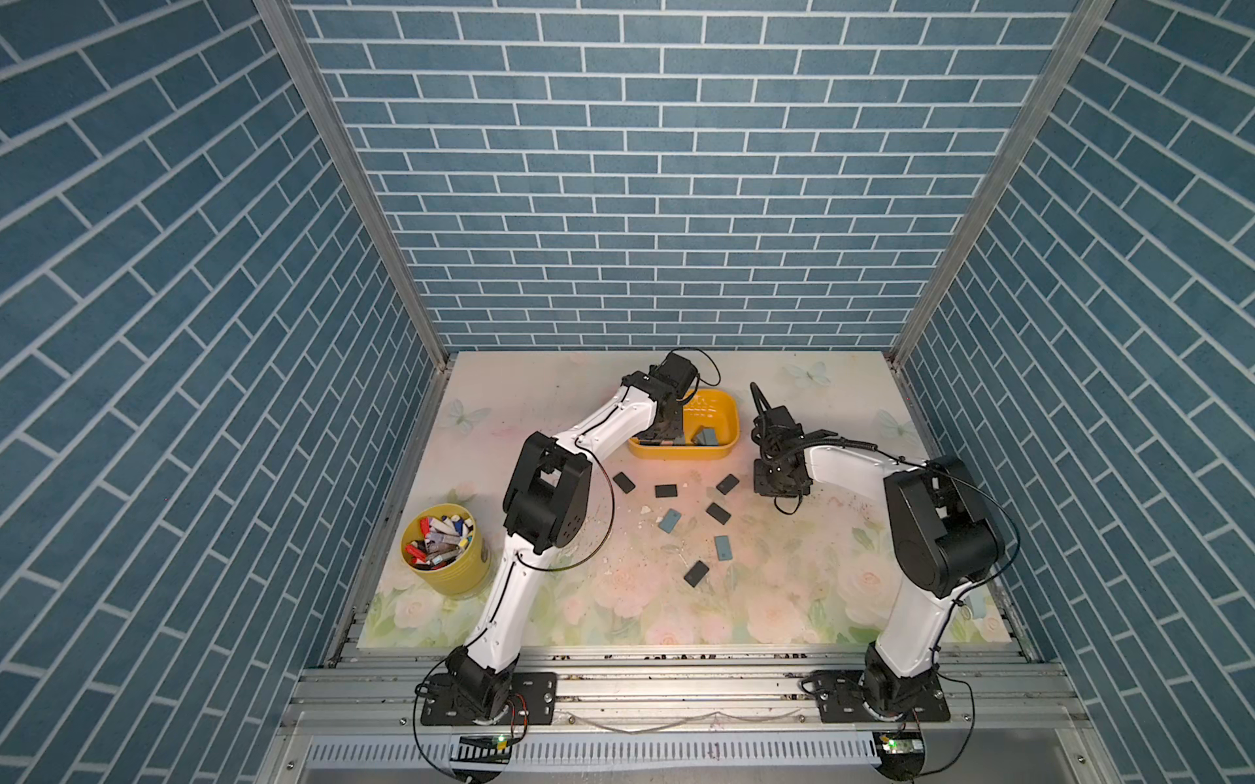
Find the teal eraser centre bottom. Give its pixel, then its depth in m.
(724, 553), 0.901 m
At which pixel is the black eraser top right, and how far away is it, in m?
(730, 482), 1.000 m
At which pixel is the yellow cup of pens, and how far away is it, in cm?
(442, 545), 80.7 cm
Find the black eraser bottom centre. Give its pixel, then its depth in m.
(693, 577), 0.874 m
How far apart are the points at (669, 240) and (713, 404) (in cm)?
37.7
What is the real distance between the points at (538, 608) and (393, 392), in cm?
57.0
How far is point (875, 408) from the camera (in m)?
1.139
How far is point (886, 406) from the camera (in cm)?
114.6
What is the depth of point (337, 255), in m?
0.877
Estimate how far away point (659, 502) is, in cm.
97.4
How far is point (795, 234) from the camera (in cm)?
100.4
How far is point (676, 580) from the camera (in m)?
0.876
